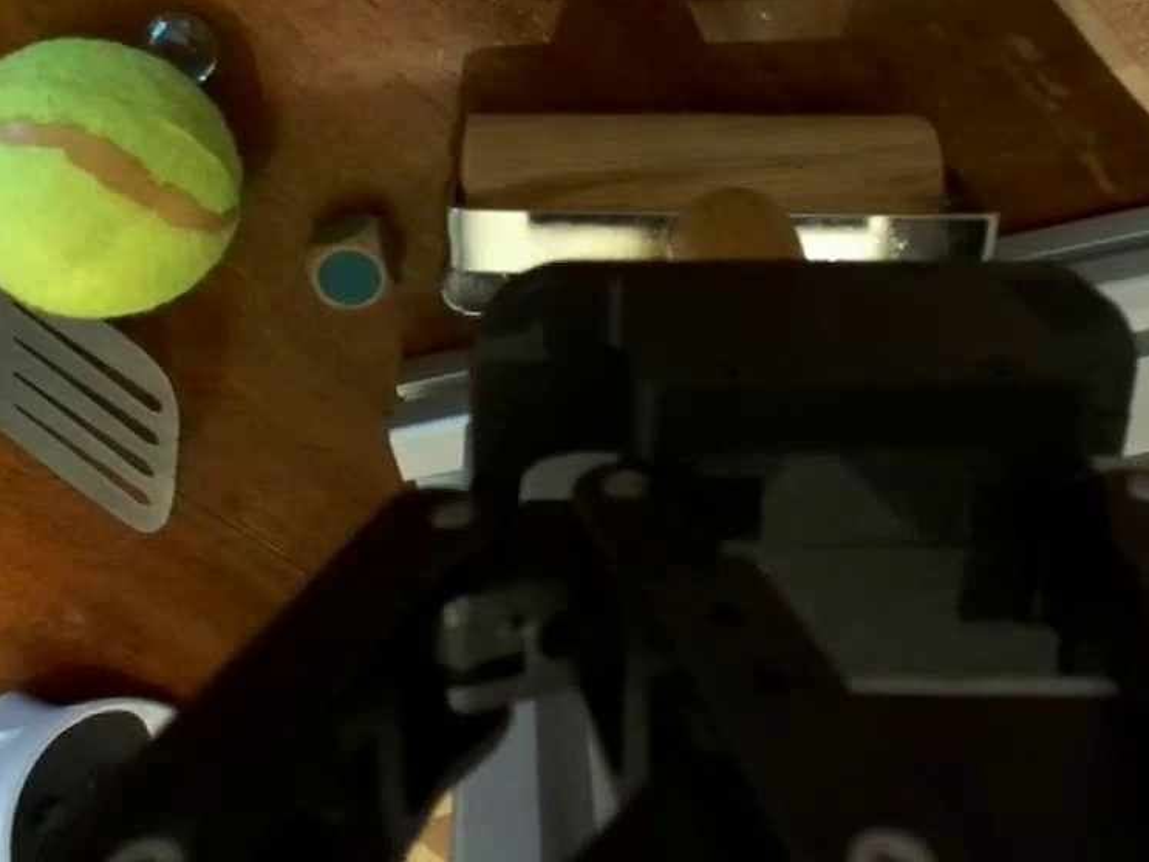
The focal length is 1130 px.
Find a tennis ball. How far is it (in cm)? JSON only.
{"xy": [87, 181], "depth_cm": 23.4}
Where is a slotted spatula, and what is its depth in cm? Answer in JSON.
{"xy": [84, 412], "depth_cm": 29.9}
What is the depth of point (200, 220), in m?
0.252
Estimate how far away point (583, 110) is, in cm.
29.8
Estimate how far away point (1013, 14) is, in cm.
29.4
